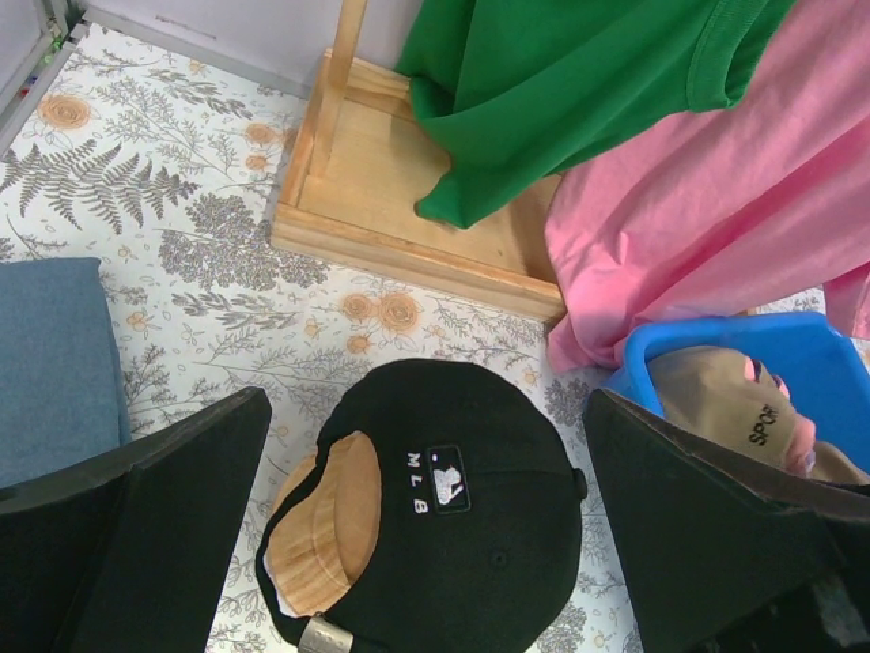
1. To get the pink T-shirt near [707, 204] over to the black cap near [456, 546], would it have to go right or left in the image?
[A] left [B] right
[A] left
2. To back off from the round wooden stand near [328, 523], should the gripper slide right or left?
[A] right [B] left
[A] right
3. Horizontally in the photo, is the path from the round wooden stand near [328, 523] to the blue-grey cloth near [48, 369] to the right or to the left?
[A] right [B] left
[B] left
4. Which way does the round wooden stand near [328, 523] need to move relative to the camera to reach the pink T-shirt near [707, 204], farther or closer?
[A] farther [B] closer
[A] farther
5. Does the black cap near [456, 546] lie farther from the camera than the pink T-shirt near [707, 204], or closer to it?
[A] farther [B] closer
[B] closer
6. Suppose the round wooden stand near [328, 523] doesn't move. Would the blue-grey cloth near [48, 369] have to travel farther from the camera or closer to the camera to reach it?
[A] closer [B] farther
[A] closer
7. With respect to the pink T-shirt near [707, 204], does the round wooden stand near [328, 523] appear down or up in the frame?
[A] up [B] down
[B] down
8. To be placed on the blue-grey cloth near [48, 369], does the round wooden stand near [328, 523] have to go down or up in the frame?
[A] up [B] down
[A] up
